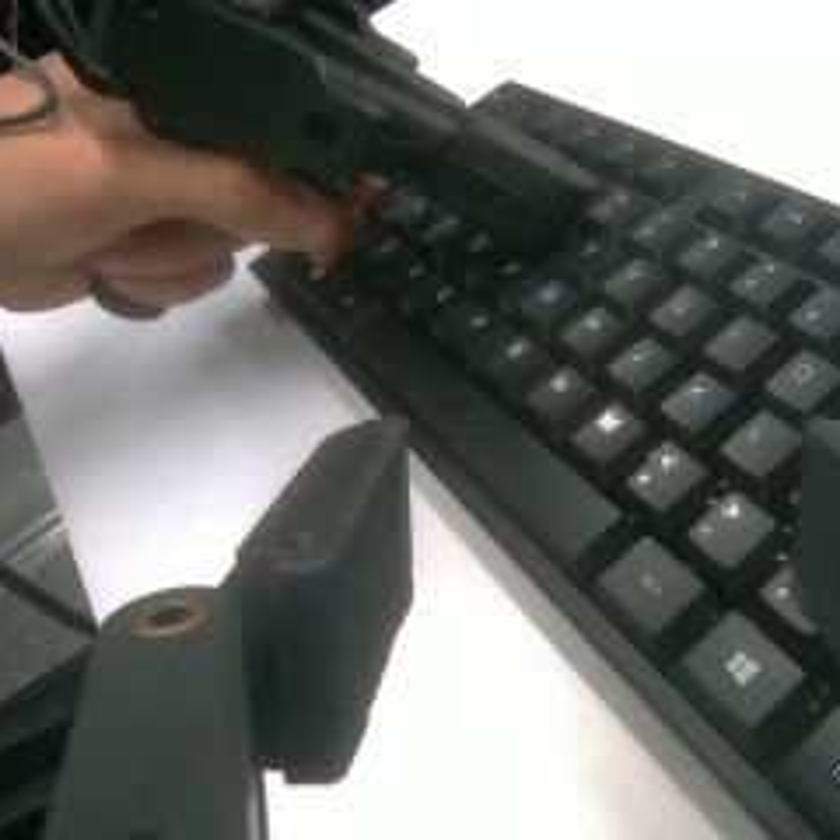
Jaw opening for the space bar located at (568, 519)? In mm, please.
Probably around 18 mm.
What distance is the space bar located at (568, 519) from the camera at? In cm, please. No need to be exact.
Looks like 17 cm.
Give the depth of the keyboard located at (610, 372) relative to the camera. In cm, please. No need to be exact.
Its depth is about 19 cm.
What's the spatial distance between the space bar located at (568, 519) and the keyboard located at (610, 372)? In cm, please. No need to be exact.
Around 4 cm, point to point.
